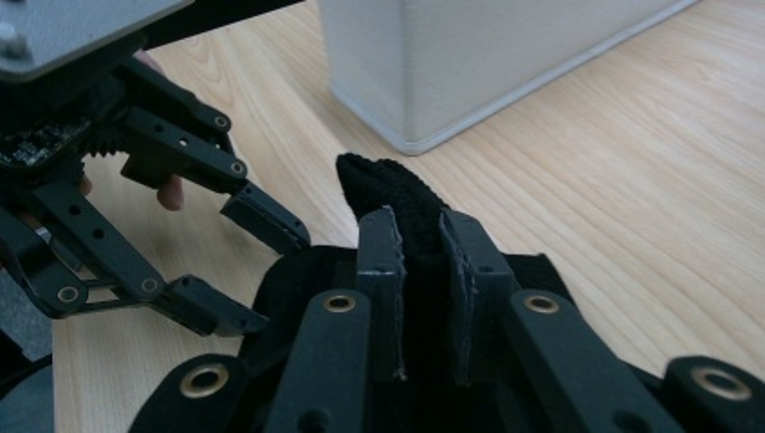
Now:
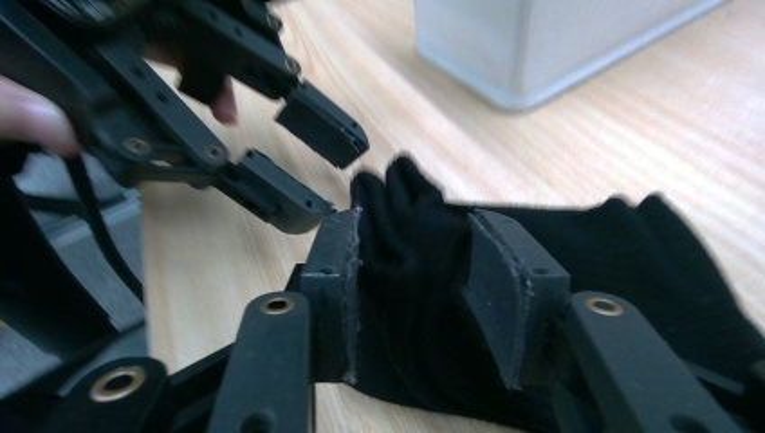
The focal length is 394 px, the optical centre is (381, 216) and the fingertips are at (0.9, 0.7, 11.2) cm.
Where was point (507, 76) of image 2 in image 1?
[401, 125]
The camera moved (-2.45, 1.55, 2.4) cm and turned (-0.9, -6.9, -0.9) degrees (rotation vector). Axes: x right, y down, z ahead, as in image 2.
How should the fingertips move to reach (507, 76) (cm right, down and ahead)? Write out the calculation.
Same point in image 1: (401, 125)
Lens distortion: small
Without the rotation = (401, 125) rotated by (0.9, 6.9, 0.9) degrees = (451, 118)
Disparity in x = 451 − 507 = -56 px
Pixels from centre = 451 − 381 = 70 px
Depth = (focal length × move right − pixels from centre × move ahead) ÷ disparity = (394 × (-2.45) − 70 × 2.4) ÷ (-56) = (-965.3 − 168) ÷ (-56) = -1133.3 ÷ (-56) = 20.2 cm
Right of the camera = (x − centre x) × depth ÷ focal length = (507 − 381) × 20.2 ÷ 394 = 6.5 cm
Down from the camera = (y − centre y) × depth ÷ focal length = (76 − 216) × 20.2 ÷ 394 = -7.2 cm
From the fingertips = (right, down, depth) − fingertips = (6.5, -7.2, 20.2) − (0.9, 0.7, 11.2) = (5.6, -7.9, 9.0) cm
Between the fingers? no
